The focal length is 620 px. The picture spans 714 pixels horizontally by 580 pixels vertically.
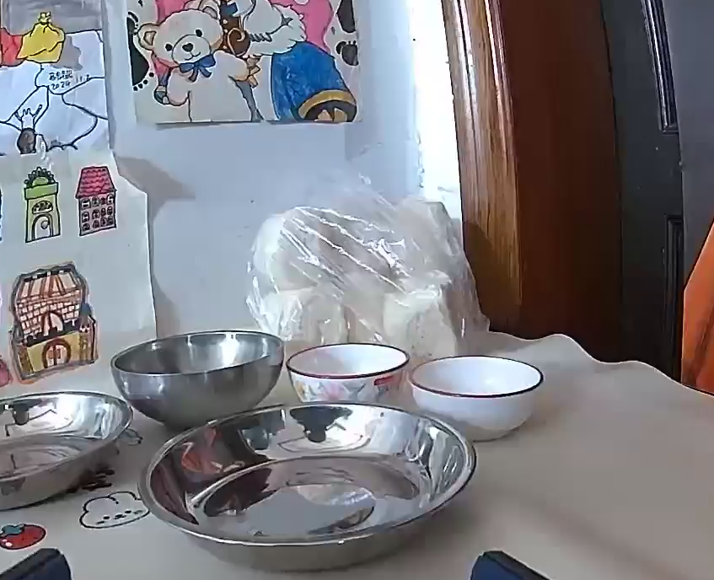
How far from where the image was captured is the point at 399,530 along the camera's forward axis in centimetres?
23.7

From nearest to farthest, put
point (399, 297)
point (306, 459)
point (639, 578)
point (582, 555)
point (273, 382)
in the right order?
point (639, 578)
point (582, 555)
point (306, 459)
point (273, 382)
point (399, 297)

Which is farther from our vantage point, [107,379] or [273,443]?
[107,379]

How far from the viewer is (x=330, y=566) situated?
24.3 cm

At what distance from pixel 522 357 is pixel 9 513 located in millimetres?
431

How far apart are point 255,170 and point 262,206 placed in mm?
39

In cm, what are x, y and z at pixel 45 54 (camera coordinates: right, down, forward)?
(-27.3, -23.0, 49.6)

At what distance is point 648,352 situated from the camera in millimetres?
761

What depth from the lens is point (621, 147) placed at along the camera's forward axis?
75.5cm

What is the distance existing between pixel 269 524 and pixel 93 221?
0.377m

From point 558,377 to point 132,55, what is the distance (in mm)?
479

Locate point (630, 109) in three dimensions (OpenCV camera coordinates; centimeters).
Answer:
(35.5, -24.4, 73.3)

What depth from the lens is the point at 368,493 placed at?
300 millimetres

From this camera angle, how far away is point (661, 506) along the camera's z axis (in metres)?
0.286

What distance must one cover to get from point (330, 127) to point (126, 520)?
0.498 metres

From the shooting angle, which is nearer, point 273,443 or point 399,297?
point 273,443

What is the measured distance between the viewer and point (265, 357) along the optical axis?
16.21 inches

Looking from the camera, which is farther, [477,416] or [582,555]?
[477,416]

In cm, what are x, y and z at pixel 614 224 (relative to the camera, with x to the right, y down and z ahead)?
(33.5, -9.5, 76.3)

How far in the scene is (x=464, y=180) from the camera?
0.694 meters

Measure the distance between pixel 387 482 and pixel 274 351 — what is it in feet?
0.485

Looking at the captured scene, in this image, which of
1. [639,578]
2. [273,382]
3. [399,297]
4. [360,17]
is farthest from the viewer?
[360,17]

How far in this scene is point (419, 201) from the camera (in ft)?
1.940
